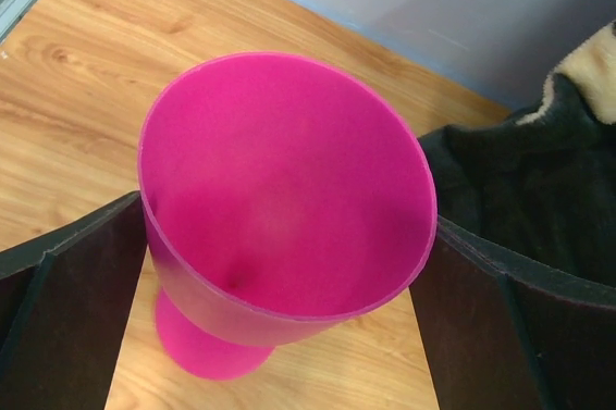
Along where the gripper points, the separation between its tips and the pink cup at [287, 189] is 0.5 inches.
